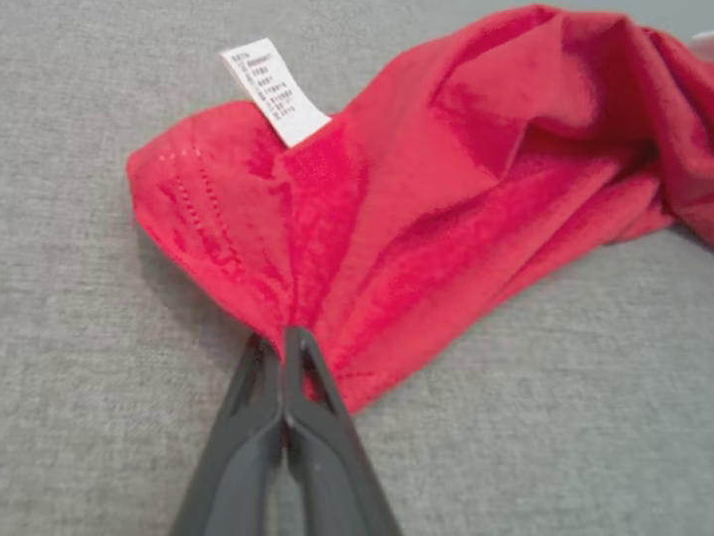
Give the 3D distance separating the spot at pixel (533, 205) and the red cloth at (412, 204). Give it in cm. Roughly is fine. Don't use digits.
Answer:
five centimetres
From where the camera is, is the red cloth at (412, 204) the more distant one compared to the spot at pixel (395, 14)? Answer yes or no.
Answer:
no
Tell me how far into the scene the spot at pixel (483, 122) sits, measured from the camera. Give it in cm. Roughly is fine. Don't use digits.
Answer:
fifteen centimetres
Taking 6 centimetres as the threshold, is the spot at pixel (376, 191) beyond it from the camera? Answer yes or no.
Answer:
yes
How far away does the spot at pixel (533, 205) sit from the point where this was shot in cm? Roughly is fine. Don't use digits.
Answer:
sixteen centimetres
Give me the depth of the spot at pixel (541, 88). Give it in cm. Roughly is fine. Don't use digits.
Answer:
fifteen centimetres
